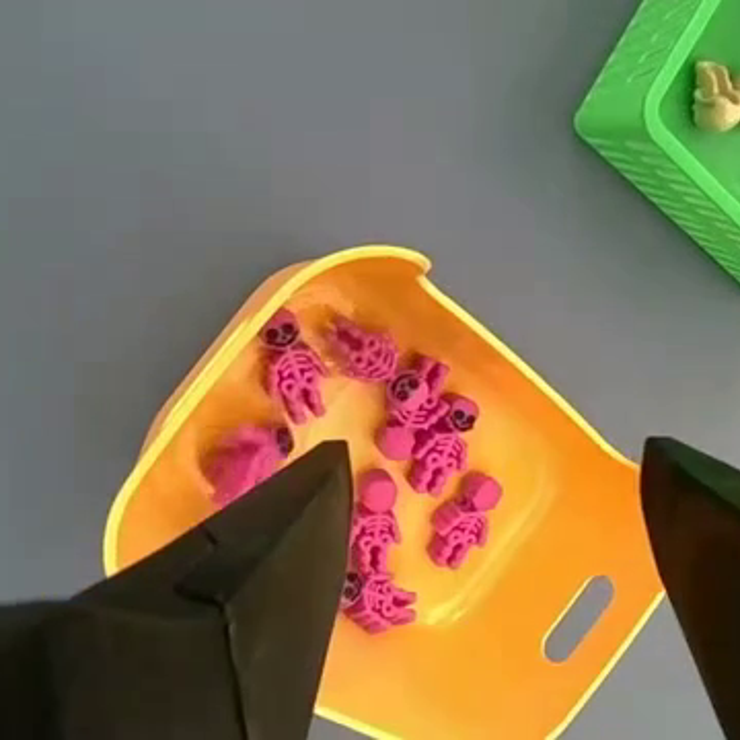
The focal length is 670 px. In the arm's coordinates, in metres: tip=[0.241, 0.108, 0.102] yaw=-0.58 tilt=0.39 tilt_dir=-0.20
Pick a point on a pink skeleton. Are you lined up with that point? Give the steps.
Pink skeleton: pixel (297, 371)
Spot straight below the gripper: (354, 368)
Error right in the image: about -0.017 m
Error up in the image: about 0.001 m
Image right, in the arm's axes = (cos(yaw), sin(yaw)) = (cos(-0.58), sin(-0.58)) = (0.836, -0.548)
Image up, in the arm's axes = (-sin(yaw), cos(yaw)) = (0.548, 0.836)
Move = error right * image right + error up * image up = -0.017 * (0.836, -0.548) + 0.001 * (0.548, 0.836) = (-0.014, 0.010) m
Target = tip + move = (0.241, 0.108) + (-0.014, 0.010) = (0.227, 0.118) m
Length of the move = sqrt((-0.014)^2 + 0.010^2) = 0.017 m
Lined up (within 0.02 m)? 0.017 < 0.02, so yes
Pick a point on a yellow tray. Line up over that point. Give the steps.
Yellow tray: pixel (447, 679)
Spot straight below the gripper: (354, 368)
Error right in the image: about 0.025 m
Error up in the image: about -0.102 m
Image right, in the arm's axes = (cos(yaw), sin(yaw)) = (cos(-0.58), sin(-0.58)) = (0.836, -0.548)
Image up, in the arm's axes = (-sin(yaw), cos(yaw)) = (0.548, 0.836)
Move = error right * image right + error up * image up = 0.025 * (0.836, -0.548) + (-0.102) * (0.548, 0.836) = (-0.035, -0.099) m
Target = tip + move = (0.241, 0.108) + (-0.035, -0.099) = (0.206, 0.009) m
Length of the move = sqrt((-0.035)^2 + (-0.099)^2) = 0.105 m
Lined up before moving (within 0.02 m)? 0.105 >= 0.02, so no
